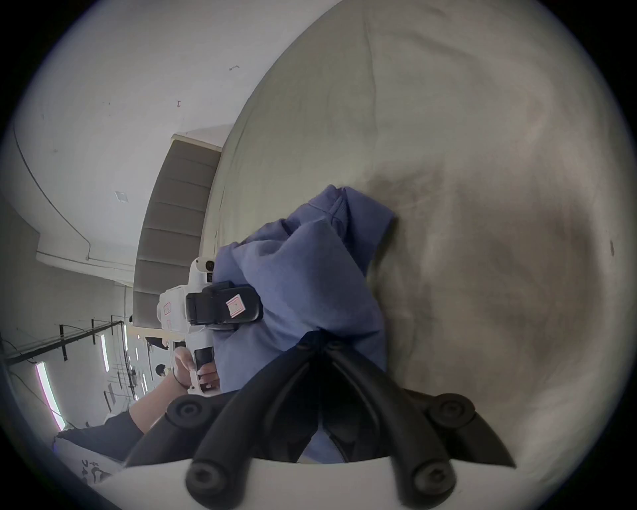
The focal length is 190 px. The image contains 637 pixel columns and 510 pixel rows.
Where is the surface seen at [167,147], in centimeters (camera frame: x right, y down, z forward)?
(-108.8, -77.5, 91.8)

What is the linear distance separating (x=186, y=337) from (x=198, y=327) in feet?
0.162

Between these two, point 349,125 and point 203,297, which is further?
point 203,297

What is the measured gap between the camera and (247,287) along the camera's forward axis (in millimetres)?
172

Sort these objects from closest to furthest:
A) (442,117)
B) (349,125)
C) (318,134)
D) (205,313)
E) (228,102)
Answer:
(442,117), (349,125), (318,134), (205,313), (228,102)

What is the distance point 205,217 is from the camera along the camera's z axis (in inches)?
35.12

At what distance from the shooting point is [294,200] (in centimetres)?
17.0

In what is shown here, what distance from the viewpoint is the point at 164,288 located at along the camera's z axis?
0.724m

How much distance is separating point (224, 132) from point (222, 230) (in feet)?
3.314

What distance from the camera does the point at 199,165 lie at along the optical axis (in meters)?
0.942

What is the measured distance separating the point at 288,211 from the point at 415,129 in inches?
5.06

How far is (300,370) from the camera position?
6.9 cm

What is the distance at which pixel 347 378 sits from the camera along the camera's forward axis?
0.216 ft

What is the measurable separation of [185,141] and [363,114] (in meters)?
1.358

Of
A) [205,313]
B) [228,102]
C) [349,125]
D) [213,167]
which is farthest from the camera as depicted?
[213,167]

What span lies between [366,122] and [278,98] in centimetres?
29.9

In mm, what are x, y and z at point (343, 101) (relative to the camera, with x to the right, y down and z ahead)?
(23, -142, 135)

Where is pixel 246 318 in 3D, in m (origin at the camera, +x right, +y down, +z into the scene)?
(-0.070, 0.061, 0.166)

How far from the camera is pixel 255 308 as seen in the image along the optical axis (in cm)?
16.5

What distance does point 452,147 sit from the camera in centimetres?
6.8

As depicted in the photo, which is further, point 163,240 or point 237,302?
point 163,240

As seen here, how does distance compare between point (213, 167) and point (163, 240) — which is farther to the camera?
point (213, 167)

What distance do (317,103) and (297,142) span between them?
54mm
